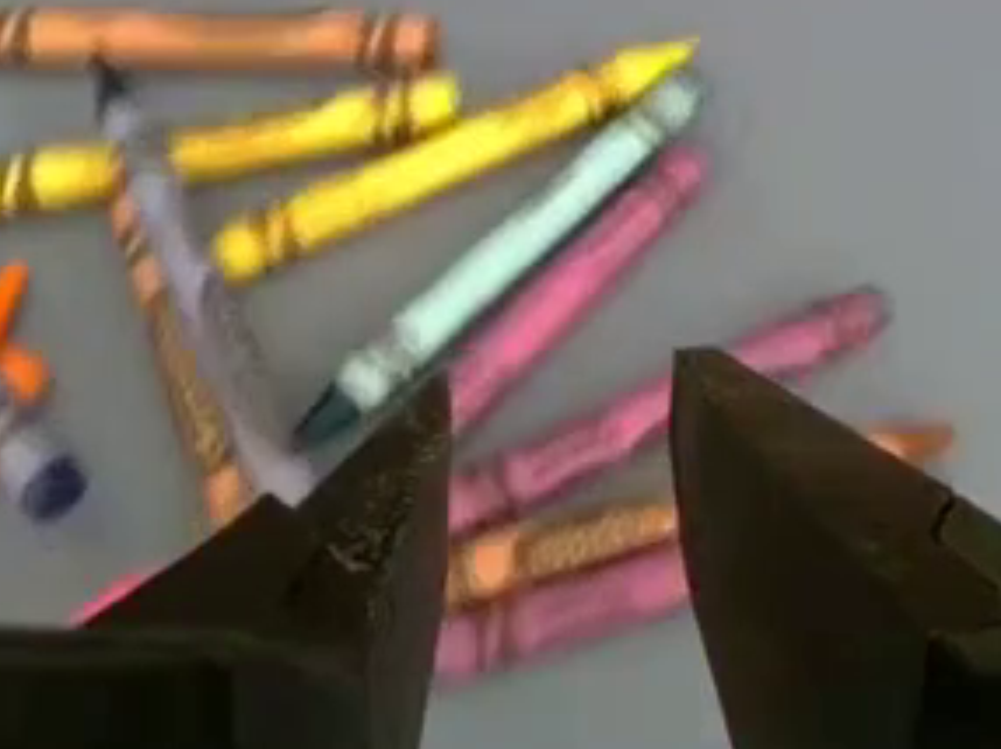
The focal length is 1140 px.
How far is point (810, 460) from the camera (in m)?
0.080
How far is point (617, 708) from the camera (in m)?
0.155
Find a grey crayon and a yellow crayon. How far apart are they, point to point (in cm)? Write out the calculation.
Grey crayon: at (36, 470), depth ≈ 14.3 cm
Yellow crayon: at (344, 201), depth ≈ 17.8 cm
Difference in the image plane ≈ 5.0 cm
Depth difference = 17.8 - 14.3 = 3.5 cm
Total distance = sqrt(difference in the image plane^2 + depth difference^2) = sqrt(5.0^2 + 3.5^2) = 6.1 cm
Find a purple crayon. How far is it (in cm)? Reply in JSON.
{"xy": [572, 285], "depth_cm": 17.5}
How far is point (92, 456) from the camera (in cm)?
16.3
